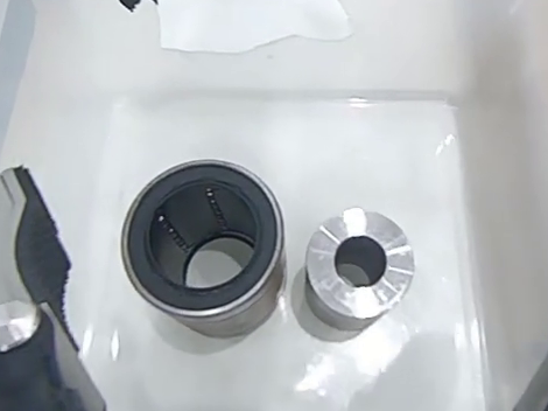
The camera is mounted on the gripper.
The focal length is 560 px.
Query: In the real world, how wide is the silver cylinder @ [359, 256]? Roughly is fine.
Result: ~0.04 meters
